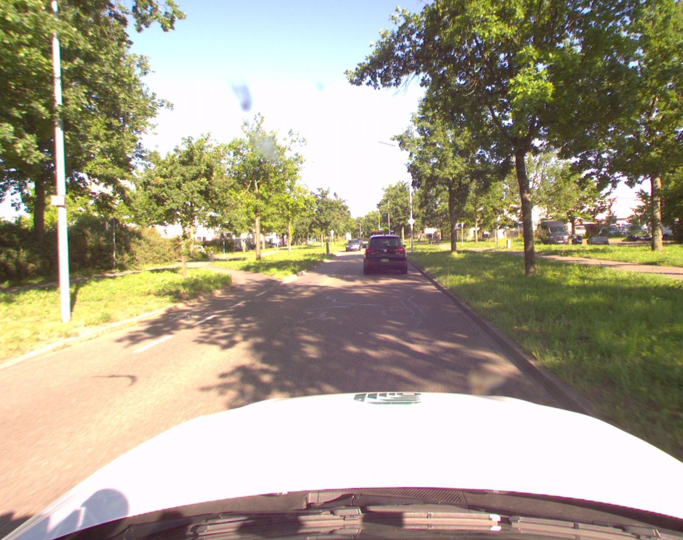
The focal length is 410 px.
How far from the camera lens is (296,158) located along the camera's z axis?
27.3m

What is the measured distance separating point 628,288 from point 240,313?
27.2 feet

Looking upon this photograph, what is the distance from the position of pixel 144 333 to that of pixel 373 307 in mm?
4391

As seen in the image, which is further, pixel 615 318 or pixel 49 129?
pixel 49 129

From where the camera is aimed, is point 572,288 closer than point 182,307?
Yes

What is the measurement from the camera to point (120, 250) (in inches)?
1027

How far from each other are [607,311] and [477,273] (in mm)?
6547

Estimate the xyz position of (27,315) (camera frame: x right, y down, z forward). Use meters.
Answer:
(-6.39, 0.89, 9.30)

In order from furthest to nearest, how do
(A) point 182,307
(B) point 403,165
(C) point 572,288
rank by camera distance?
(B) point 403,165 → (A) point 182,307 → (C) point 572,288

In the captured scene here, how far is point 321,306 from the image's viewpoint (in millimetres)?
9741

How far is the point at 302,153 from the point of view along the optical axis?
89.5 feet

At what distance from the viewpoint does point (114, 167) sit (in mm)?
20218

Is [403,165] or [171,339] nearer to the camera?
[171,339]

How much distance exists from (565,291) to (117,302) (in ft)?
35.2

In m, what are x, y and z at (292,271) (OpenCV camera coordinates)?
(-2.03, 0.02, 18.33)

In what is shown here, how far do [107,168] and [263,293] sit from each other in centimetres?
1229

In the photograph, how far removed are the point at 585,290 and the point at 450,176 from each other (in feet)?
43.1

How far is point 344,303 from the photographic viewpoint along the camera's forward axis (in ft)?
32.2

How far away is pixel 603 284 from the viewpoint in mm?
8776

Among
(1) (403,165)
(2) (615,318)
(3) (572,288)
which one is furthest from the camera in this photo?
(1) (403,165)

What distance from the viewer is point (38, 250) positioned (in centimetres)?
1993

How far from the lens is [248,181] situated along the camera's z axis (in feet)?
89.9

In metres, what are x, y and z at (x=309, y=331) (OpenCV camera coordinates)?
(-0.49, 1.00, 7.11)
